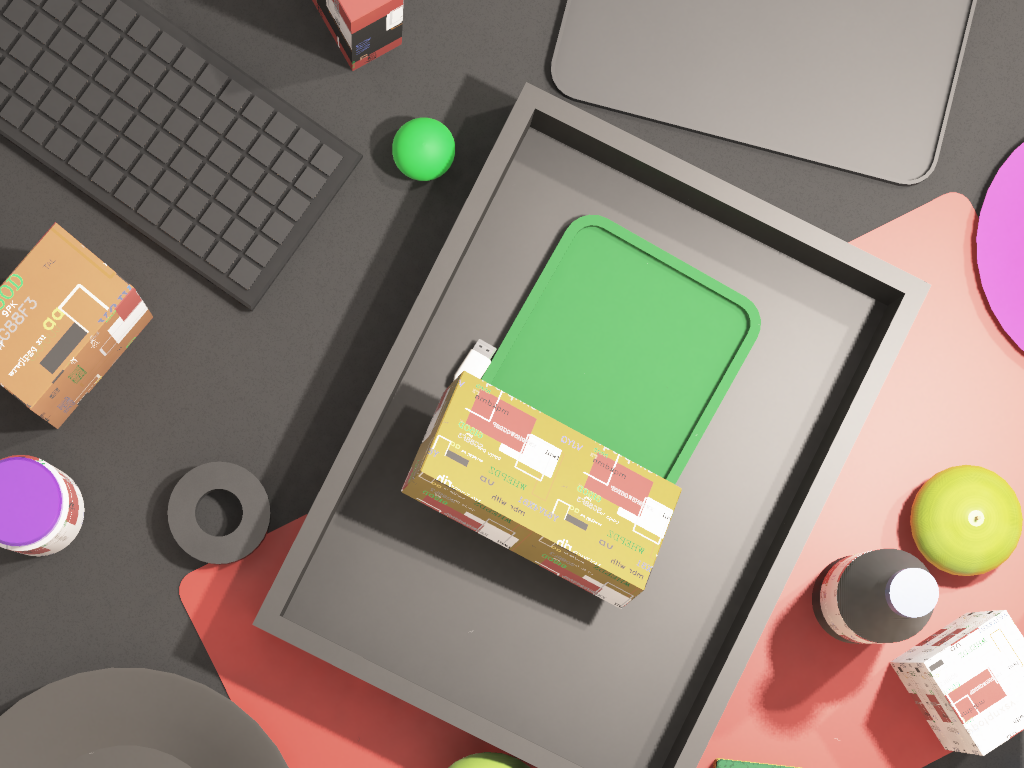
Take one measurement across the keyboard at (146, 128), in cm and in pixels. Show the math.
Actual size: about 13.0 cm
Edges: (95, 201), (205, 45)
Size in the image = sqrt((205 - 95)^2 + (201 - 45)^2) = 191 px
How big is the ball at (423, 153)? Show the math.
Actual size: about 4.2 cm
Edges: (423, 118), (423, 180)
Size in the image = 180 - 118 = 62 px
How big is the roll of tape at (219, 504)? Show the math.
Actual size: about 6.8 cm
Edges: (219, 462), (219, 564)
Size in the image = 564 - 462 = 102 px
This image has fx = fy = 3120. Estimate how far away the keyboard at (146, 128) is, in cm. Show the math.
Distance from the camera = focal length * actual size / size in the image = 3120 * 13.0 / 191 = 212.4 cm
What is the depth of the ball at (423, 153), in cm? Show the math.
Distance from the camera = focal length * actual size / size in the image = 3120 * 4.2 / 62 = 211.4 cm
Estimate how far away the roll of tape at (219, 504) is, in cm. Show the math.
Distance from the camera = focal length * actual size / size in the image = 3120 * 6.8 / 102 = 208.0 cm
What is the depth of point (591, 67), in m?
2.139
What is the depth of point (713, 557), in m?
2.112
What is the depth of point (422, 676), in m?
2.096
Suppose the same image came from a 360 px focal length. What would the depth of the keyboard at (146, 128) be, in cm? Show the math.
Distance from the camera = focal length * actual size / size in the image = 360 * 13.0 / 191 = 24.5 cm
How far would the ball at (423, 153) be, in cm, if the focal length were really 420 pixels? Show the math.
Distance from the camera = focal length * actual size / size in the image = 420 * 4.2 / 62 = 28.5 cm
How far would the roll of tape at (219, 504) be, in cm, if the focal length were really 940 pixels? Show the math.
Distance from the camera = focal length * actual size / size in the image = 940 * 6.8 / 102 = 62.7 cm
